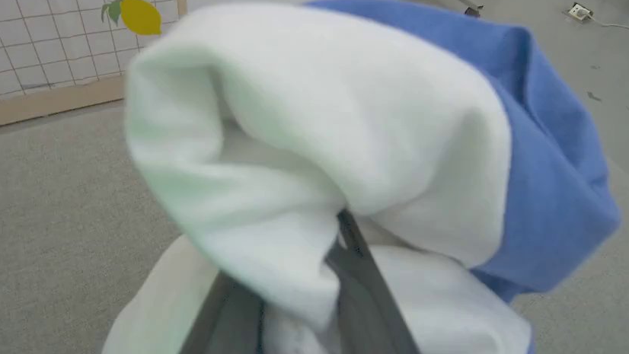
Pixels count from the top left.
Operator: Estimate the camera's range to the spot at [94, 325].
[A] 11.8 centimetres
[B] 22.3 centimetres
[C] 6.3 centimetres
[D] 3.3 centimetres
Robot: B
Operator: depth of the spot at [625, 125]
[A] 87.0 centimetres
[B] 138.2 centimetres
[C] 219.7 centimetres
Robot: B
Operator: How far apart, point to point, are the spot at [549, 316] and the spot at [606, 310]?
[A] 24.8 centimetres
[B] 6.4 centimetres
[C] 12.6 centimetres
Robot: B
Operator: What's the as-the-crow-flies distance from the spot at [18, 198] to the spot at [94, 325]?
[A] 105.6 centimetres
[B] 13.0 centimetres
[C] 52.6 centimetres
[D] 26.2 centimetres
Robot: B
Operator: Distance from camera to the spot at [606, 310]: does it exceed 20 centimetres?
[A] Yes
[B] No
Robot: A
